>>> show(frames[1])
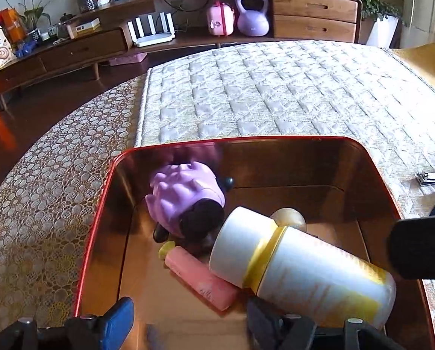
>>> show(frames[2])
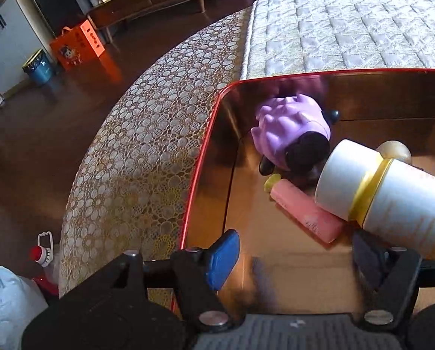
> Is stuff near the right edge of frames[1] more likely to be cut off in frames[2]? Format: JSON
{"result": "yes"}
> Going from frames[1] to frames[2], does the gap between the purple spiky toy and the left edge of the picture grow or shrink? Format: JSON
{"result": "grow"}
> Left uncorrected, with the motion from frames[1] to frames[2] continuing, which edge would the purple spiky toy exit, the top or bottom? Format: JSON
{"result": "top"}
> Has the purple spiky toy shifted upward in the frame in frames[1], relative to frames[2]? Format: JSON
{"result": "no"}
